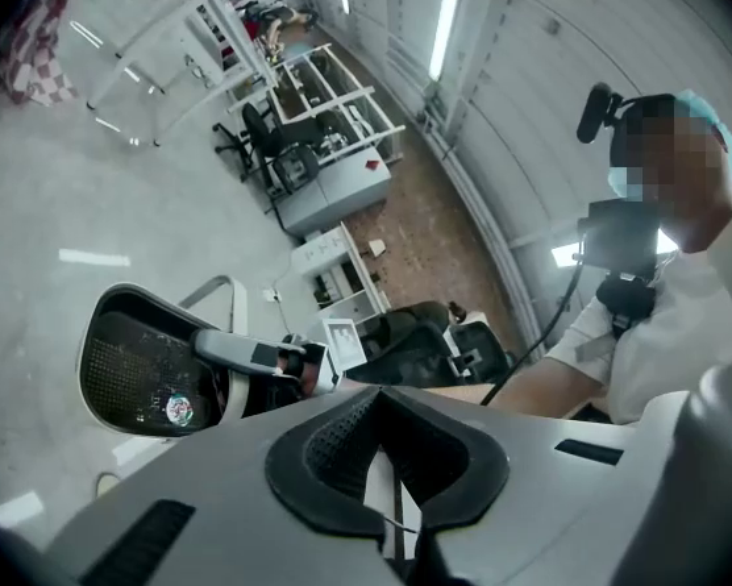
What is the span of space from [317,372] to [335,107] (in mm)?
3768

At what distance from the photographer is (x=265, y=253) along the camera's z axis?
6.061ft

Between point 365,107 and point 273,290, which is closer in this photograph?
point 273,290

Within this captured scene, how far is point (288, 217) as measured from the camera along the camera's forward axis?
97.29 inches

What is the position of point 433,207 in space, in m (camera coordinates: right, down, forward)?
(1.070, -1.359, 2.915)

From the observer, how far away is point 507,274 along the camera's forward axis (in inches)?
98.02

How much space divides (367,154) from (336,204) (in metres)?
0.818

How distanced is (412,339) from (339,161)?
8.414 ft

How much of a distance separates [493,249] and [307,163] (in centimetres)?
284.8

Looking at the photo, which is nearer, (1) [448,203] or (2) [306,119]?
(2) [306,119]

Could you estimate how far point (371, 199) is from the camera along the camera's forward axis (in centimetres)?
277.7

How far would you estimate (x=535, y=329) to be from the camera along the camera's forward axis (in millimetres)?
2265

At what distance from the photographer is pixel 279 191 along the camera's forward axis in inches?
97.83

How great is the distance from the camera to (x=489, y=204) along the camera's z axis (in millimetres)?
2726

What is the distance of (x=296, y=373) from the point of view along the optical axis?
0.620 ft

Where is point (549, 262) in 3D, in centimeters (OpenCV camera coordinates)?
(241.1, -39.8, 204.4)
